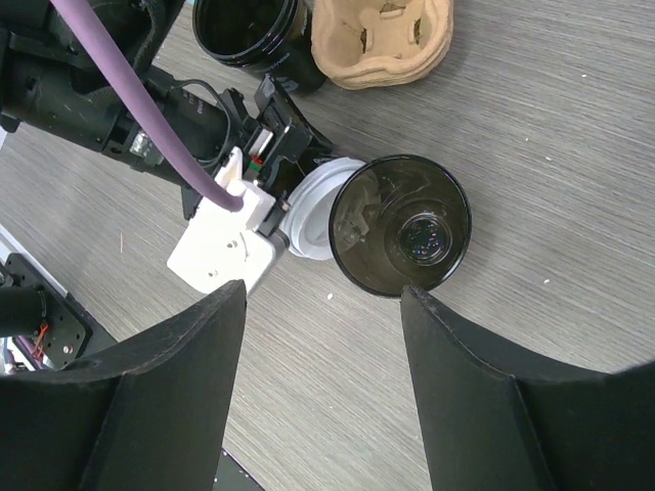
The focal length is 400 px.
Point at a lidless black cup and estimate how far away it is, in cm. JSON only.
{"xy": [273, 46], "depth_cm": 29.4}
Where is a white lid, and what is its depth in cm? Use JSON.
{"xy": [305, 220], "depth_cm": 28.9}
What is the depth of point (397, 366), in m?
0.330
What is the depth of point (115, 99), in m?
0.203
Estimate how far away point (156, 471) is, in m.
0.077
